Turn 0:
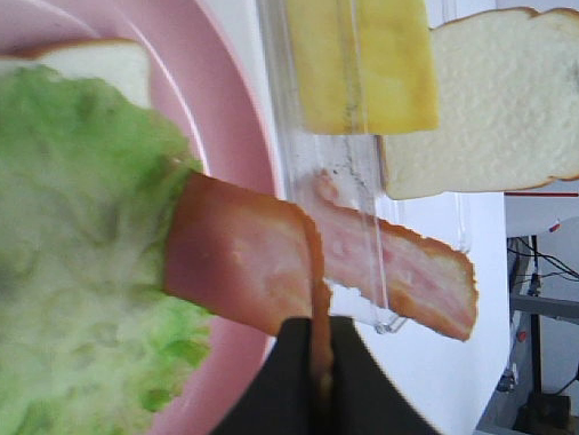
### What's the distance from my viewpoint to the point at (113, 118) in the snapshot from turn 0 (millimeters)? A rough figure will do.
166 mm

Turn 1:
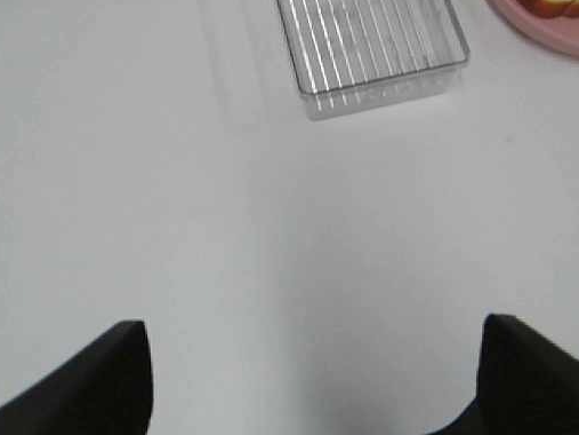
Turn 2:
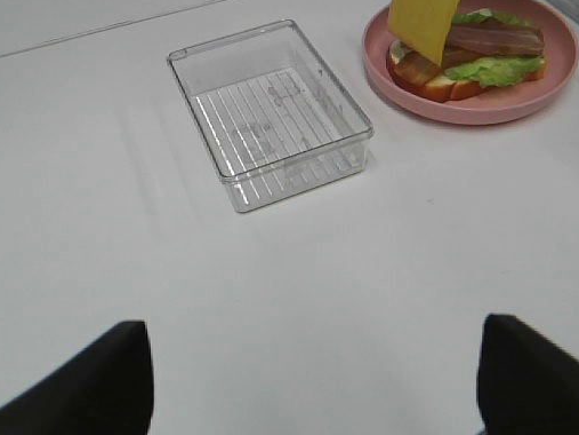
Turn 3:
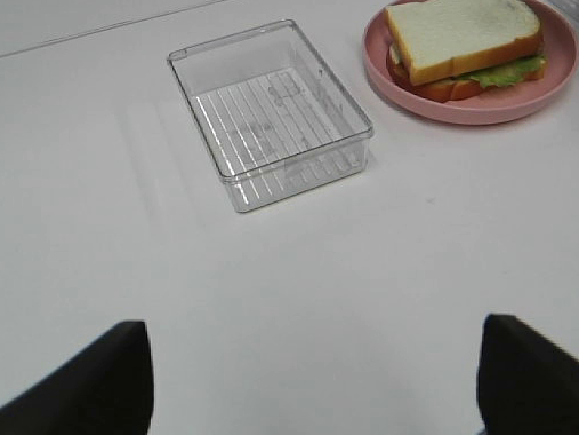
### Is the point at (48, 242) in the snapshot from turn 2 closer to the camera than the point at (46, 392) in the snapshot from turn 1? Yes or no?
No

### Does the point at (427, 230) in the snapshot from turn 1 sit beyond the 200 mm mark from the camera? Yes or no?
Yes

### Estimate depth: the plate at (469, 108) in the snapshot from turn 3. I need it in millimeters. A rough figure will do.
496 mm

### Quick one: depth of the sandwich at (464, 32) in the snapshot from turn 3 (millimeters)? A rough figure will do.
522 mm

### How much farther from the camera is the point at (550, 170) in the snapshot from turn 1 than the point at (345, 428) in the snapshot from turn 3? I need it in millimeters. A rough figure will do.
83 mm

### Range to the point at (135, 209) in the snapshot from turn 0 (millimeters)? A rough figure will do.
174 mm

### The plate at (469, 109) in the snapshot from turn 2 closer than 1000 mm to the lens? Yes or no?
Yes

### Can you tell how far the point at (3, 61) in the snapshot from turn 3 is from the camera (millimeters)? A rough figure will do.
646 mm

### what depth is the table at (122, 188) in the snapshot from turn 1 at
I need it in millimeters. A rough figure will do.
450 mm

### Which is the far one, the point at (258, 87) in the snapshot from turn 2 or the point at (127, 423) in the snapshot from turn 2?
The point at (258, 87) in the snapshot from turn 2

